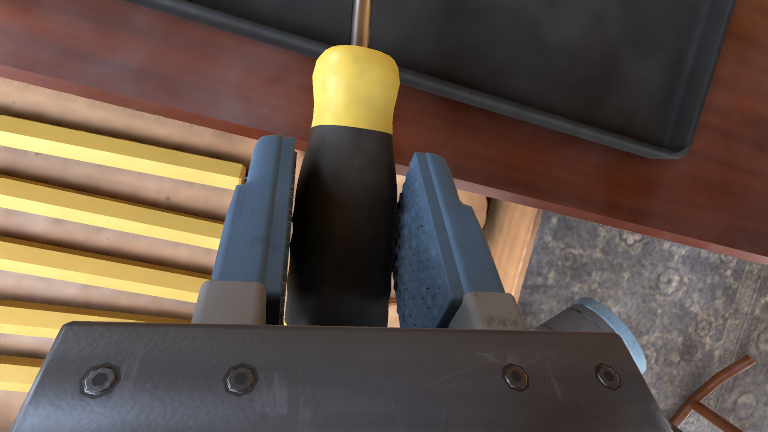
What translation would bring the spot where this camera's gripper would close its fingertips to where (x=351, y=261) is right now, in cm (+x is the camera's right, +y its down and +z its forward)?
(0.2, 2.1, -1.3)

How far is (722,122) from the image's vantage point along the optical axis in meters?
0.25

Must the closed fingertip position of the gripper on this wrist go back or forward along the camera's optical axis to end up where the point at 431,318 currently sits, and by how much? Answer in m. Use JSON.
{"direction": "back", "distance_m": 0.037}

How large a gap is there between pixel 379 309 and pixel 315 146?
0.05 meters

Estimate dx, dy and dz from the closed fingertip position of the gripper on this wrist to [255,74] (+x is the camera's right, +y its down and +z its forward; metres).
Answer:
(-0.048, -0.059, 0.061)

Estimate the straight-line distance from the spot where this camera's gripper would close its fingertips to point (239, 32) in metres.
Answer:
0.10

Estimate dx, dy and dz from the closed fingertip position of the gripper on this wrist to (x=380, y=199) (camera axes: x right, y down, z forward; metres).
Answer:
(0.011, 0.003, -0.010)

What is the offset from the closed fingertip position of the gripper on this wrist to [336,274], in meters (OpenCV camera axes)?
(-0.002, 0.024, -0.014)

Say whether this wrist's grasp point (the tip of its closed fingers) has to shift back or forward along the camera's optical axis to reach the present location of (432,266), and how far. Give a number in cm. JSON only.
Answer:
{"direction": "back", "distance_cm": 3.3}

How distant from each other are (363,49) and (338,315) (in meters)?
0.08

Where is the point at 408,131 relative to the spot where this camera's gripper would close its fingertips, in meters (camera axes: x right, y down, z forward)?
(0.024, -0.036, 0.079)

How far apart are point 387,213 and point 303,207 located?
2.5 centimetres

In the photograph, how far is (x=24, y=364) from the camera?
273mm

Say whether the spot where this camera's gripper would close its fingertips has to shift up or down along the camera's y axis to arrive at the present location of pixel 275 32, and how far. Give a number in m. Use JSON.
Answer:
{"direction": "up", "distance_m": 0.069}

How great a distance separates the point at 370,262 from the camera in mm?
120

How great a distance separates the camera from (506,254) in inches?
11.78

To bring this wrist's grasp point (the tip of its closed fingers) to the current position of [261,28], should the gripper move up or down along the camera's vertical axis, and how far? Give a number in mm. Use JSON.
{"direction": "up", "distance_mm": 71}

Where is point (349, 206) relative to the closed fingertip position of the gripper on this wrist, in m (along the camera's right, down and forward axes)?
(0.002, 0.005, -0.014)

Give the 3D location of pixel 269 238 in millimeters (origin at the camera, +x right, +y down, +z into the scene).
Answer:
(-24, 5, 85)

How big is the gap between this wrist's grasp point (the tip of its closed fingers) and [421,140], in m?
0.09
